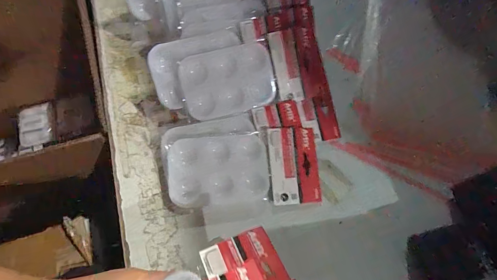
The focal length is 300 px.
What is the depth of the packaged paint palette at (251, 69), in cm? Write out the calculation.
Opposite edges: (181, 90), (321, 59)
Physical size ~ 19.9 cm
Size in pixels = sqrt((321 - 181)**2 + (90 - 59)**2) = 143 px
Distance from the camera = focal length * physical size / size in pixels = 300 * 19.9 / 143 = 41.7 cm
